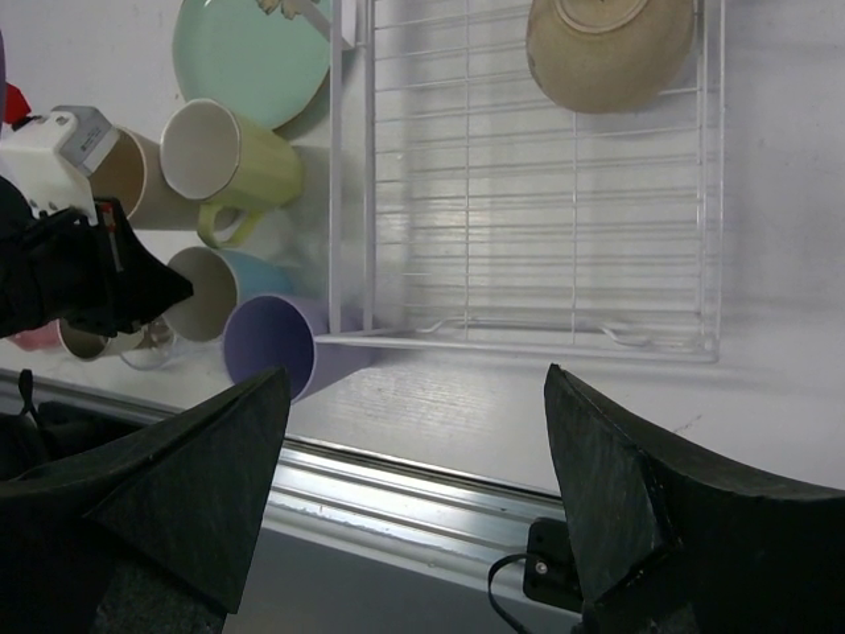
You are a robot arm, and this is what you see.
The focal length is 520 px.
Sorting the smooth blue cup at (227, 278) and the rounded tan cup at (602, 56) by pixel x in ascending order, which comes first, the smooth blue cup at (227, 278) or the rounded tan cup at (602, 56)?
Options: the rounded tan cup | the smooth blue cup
the smooth blue cup
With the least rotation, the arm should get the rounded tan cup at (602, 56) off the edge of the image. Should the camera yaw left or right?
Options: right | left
left
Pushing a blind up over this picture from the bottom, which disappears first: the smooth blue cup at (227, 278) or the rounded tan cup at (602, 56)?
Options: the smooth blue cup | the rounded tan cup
the smooth blue cup
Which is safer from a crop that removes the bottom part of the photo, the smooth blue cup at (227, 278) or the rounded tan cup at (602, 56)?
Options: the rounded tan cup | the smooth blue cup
the rounded tan cup
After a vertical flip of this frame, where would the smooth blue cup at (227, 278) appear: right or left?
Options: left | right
left
